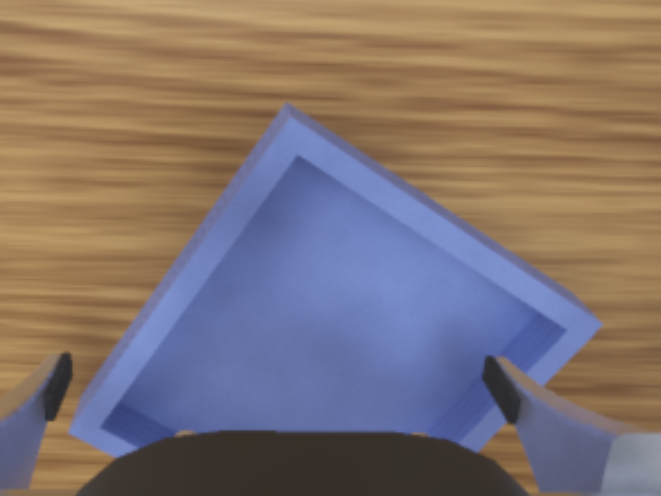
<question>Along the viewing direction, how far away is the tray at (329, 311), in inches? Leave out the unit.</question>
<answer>8.2</answer>
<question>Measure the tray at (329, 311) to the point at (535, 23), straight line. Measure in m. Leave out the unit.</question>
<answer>0.102</answer>
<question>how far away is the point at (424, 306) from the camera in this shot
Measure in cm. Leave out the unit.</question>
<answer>21.1</answer>
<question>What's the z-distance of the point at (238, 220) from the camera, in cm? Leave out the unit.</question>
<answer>17.4</answer>
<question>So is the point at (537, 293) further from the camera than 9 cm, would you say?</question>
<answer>yes</answer>
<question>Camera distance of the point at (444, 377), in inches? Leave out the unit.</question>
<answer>8.8</answer>
